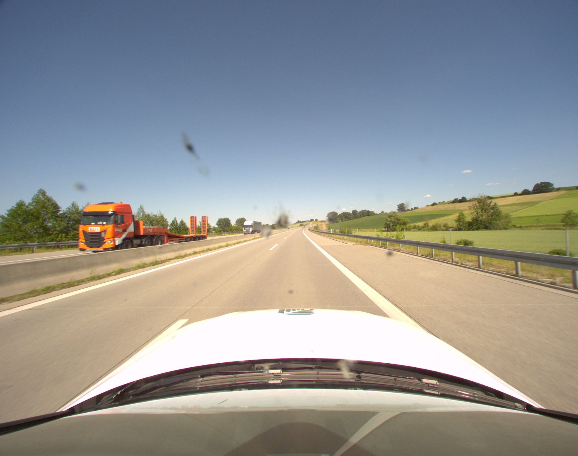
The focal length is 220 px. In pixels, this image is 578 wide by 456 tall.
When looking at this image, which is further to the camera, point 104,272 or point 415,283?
point 104,272

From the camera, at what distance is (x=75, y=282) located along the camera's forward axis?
627cm

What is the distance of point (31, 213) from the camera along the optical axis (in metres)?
20.5

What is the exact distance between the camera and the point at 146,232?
19.8 m

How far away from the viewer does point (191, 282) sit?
6380 millimetres

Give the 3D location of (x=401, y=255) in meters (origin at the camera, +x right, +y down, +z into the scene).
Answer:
(5.88, 1.53, 11.68)

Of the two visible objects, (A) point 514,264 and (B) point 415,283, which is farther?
(A) point 514,264

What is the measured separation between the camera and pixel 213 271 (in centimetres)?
803

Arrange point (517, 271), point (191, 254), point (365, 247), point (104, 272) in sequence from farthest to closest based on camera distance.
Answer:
point (365, 247), point (191, 254), point (104, 272), point (517, 271)

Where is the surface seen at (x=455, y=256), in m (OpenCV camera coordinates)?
(7.70, 1.41, 10.26)

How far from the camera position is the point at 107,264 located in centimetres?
771

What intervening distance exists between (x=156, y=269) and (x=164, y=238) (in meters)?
15.0

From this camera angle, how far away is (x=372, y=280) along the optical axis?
6200 millimetres

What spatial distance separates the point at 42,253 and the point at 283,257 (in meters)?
19.8

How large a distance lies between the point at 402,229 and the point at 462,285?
23349mm

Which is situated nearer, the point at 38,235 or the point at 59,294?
the point at 59,294

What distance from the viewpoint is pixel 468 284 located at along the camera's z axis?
18.3 feet

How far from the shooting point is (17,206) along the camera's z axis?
1995cm

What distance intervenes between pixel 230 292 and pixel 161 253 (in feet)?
24.7

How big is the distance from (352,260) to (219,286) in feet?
21.0

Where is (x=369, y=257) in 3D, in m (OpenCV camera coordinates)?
(3.93, 1.55, 11.14)

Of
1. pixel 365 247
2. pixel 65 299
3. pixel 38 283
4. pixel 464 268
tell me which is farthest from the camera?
pixel 365 247

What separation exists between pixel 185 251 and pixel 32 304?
8444 mm
